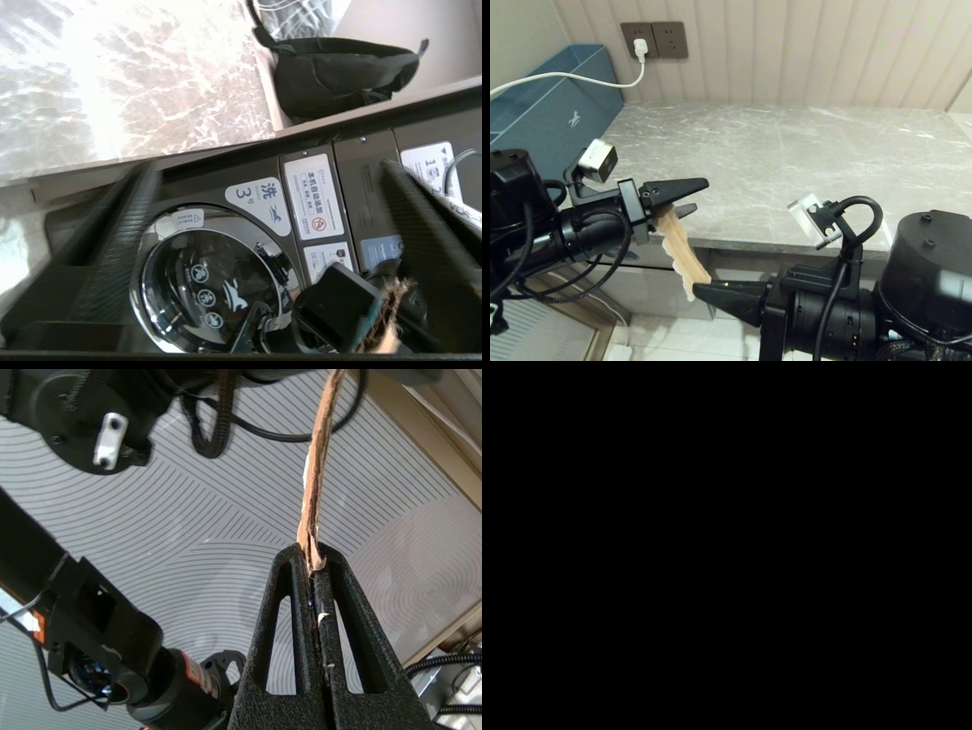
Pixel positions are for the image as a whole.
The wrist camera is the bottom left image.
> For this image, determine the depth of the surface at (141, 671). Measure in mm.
432
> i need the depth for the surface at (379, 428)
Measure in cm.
75
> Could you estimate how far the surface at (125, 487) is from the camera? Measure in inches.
29
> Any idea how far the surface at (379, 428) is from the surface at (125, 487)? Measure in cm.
43
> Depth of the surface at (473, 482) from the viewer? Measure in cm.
83
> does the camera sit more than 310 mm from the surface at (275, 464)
yes
